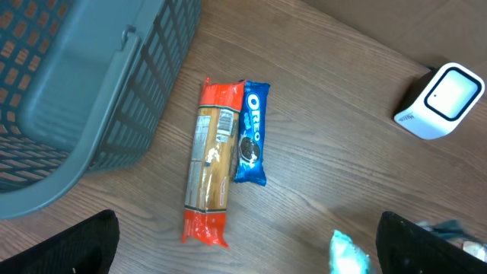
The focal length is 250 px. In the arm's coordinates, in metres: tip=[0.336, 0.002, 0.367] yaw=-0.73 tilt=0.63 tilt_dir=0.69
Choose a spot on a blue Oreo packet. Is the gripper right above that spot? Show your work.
Blue Oreo packet: at (251, 142)
Where the gripper would land: (222, 189)
Error right in the image: about 0.051 m
Error up in the image: about 0.083 m
Image right, in the arm's axes = (cos(yaw), sin(yaw)) = (cos(-0.73), sin(-0.73)) = (0.745, -0.667)
Image up, in the arm's axes = (-sin(yaw), cos(yaw)) = (0.667, 0.745)
Move = error right * image right + error up * image up = 0.051 * (0.745, -0.667) + 0.083 * (0.667, 0.745) = (0.093, 0.028) m
Target = tip + move = (0.336, 0.002) + (0.093, 0.028) = (0.429, 0.030) m
Length of the move = sqrt(0.093^2 + 0.028^2) = 0.097 m
Lined up (within 0.02 m)? 0.097 >= 0.02, so no
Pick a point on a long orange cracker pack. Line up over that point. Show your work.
Long orange cracker pack: at (209, 163)
Where the gripper would land: (222, 189)
Error right in the image: about -0.022 m
Error up in the image: about 0.044 m
Image right, in the arm's axes = (cos(yaw), sin(yaw)) = (cos(-0.73), sin(-0.73)) = (0.745, -0.667)
Image up, in the arm's axes = (-sin(yaw), cos(yaw)) = (0.667, 0.745)
Move = error right * image right + error up * image up = -0.022 * (0.745, -0.667) + 0.044 * (0.667, 0.745) = (0.013, 0.047) m
Target = tip + move = (0.336, 0.002) + (0.013, 0.047) = (0.349, 0.049) m
Length of the move = sqrt(0.013^2 + 0.047^2) = 0.049 m
Already lined up (within 0.02 m)? 0.049 >= 0.02, so no
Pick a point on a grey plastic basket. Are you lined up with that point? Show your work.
Grey plastic basket: at (160, 100)
Where the gripper would land: (222, 189)
Error right in the image: about -0.101 m
Error up in the image: about 0.142 m
Image right, in the arm's axes = (cos(yaw), sin(yaw)) = (cos(-0.73), sin(-0.73)) = (0.745, -0.667)
Image up, in the arm's axes = (-sin(yaw), cos(yaw)) = (0.667, 0.745)
Move = error right * image right + error up * image up = -0.101 * (0.745, -0.667) + 0.142 * (0.667, 0.745) = (0.019, 0.173) m
Target = tip + move = (0.336, 0.002) + (0.019, 0.173) = (0.355, 0.175) m
Length of the move = sqrt(0.019^2 + 0.173^2) = 0.174 m
Lined up (within 0.02 m)? 0.174 >= 0.02, so no
